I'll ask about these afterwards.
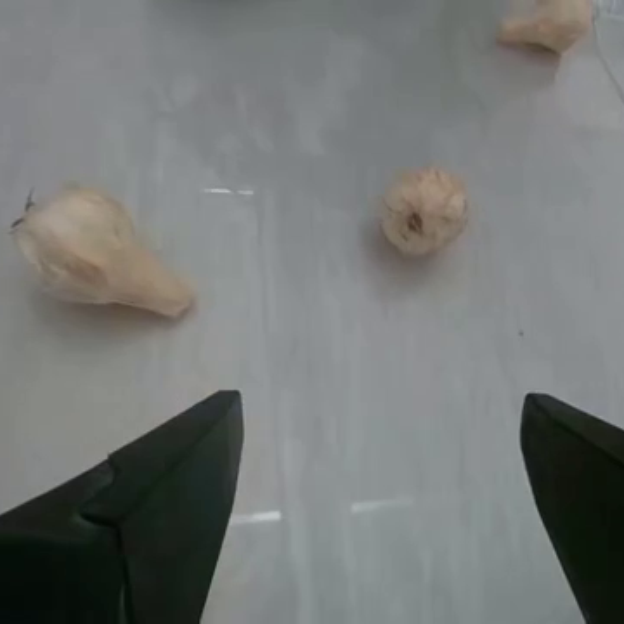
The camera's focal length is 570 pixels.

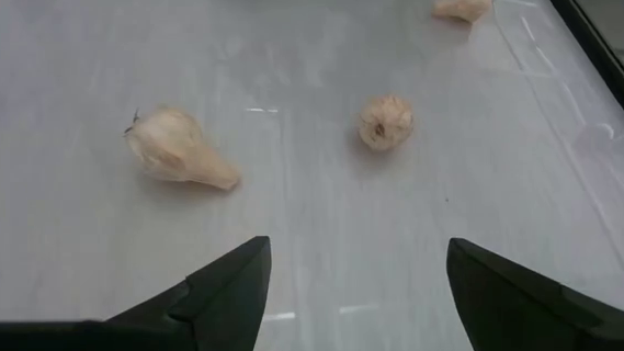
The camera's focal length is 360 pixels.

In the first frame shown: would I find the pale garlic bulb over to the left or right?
right
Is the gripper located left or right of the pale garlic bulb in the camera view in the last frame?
left
